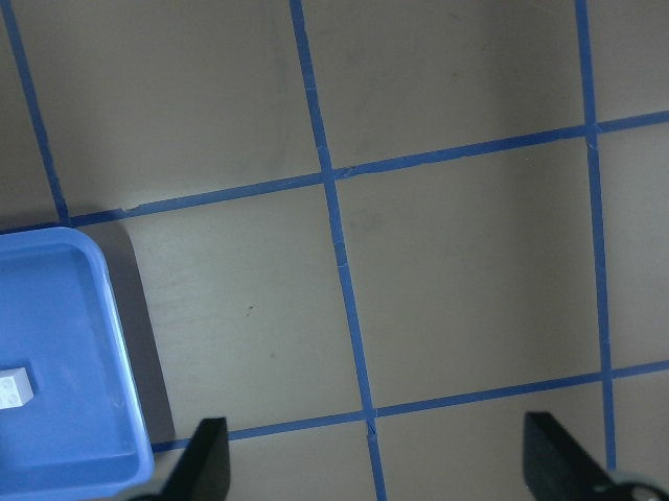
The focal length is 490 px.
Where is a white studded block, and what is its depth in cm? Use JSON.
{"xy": [15, 385], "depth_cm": 45.8}
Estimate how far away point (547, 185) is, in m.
0.445
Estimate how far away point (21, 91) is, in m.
0.423
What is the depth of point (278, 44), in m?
0.417
